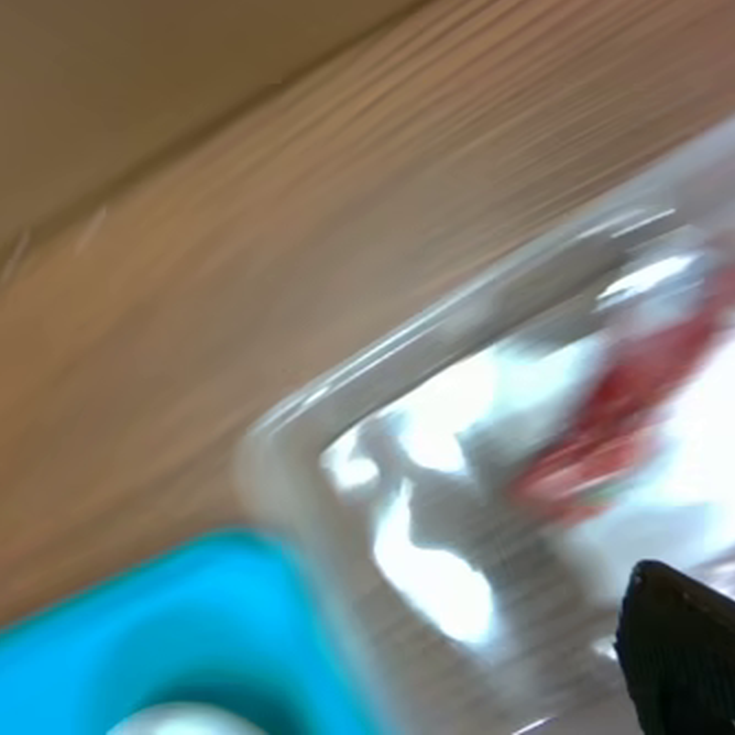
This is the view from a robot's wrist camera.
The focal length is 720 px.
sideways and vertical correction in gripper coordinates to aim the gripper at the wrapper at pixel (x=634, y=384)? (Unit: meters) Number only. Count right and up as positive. (+0.150, -0.072)
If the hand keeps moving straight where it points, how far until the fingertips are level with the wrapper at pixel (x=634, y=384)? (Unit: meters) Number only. 0.193
